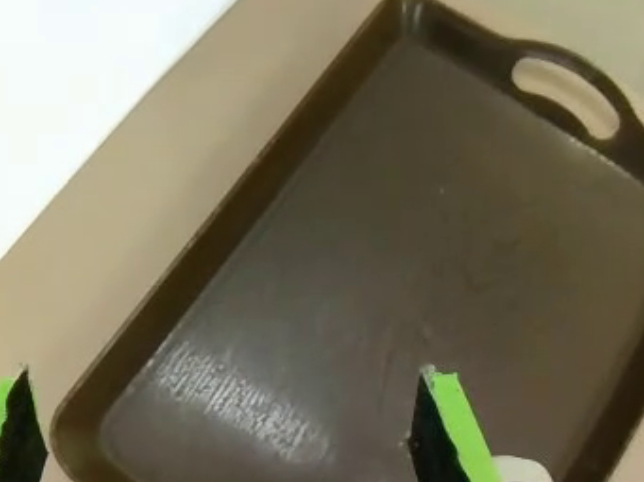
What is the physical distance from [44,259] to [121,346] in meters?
0.092

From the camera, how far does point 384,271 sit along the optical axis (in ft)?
1.384

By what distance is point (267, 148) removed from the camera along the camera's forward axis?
416mm

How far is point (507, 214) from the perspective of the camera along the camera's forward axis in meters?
0.433

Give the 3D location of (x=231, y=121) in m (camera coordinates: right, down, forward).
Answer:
(-0.061, -0.081, 0.455)

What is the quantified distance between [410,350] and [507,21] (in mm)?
252

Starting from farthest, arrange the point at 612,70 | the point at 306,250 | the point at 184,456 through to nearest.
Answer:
1. the point at 612,70
2. the point at 306,250
3. the point at 184,456

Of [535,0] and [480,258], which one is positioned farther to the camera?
[535,0]

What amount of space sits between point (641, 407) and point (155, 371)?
11.65 inches

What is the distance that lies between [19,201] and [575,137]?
38.7 centimetres

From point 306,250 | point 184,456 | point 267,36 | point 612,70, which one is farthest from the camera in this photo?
point 612,70

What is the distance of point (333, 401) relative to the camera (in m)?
0.398

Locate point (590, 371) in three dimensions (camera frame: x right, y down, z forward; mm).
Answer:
(171, 83, 405)

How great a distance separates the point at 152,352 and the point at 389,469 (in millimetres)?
159

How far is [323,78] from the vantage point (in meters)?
0.431

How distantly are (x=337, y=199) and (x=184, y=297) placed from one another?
115 mm

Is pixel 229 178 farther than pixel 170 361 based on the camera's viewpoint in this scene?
Yes

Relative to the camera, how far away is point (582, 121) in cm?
45.1

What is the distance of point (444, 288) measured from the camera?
16.51 inches

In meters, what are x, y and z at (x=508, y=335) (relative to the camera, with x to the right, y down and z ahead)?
(0.117, 0.059, 0.411)

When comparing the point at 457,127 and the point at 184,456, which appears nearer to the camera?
the point at 184,456

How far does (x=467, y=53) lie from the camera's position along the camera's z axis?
461mm

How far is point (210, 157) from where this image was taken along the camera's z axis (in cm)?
44.7
